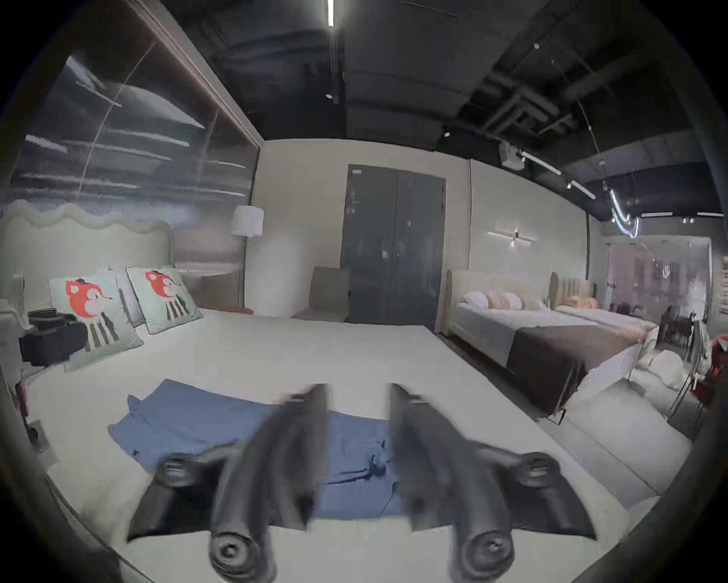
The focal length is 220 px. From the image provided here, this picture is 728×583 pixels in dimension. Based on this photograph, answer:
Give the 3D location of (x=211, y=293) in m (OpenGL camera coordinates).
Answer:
(-1.680, -0.005, -2.002)

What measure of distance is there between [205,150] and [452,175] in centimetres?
327.3

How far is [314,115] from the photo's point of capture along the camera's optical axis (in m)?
2.557

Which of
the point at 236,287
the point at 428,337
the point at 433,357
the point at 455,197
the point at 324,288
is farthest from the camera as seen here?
the point at 455,197

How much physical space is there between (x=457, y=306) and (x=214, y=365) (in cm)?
277.5

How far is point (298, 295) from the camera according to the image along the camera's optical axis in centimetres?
283.6

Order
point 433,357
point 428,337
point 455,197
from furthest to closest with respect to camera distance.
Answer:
point 455,197 > point 428,337 > point 433,357

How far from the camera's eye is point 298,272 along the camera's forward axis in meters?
2.806

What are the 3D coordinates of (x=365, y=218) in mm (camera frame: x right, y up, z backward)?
(23, 1009, -2819)

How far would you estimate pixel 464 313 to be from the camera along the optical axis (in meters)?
2.473

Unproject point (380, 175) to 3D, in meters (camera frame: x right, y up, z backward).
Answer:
(0.238, 1.649, -2.758)

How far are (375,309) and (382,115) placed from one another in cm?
258.8

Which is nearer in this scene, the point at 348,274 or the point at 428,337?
the point at 428,337

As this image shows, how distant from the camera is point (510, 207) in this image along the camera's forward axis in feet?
9.551

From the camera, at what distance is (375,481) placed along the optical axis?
286mm

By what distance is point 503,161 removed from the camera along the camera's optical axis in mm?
2786

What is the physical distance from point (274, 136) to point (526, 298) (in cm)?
449.2

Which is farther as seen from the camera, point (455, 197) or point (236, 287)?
point (455, 197)

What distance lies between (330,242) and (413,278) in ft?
4.064

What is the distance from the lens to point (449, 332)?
284.9 centimetres

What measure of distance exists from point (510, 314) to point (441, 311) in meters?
1.119

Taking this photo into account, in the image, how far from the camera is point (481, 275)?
2.841 m

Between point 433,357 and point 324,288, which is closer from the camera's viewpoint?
point 433,357
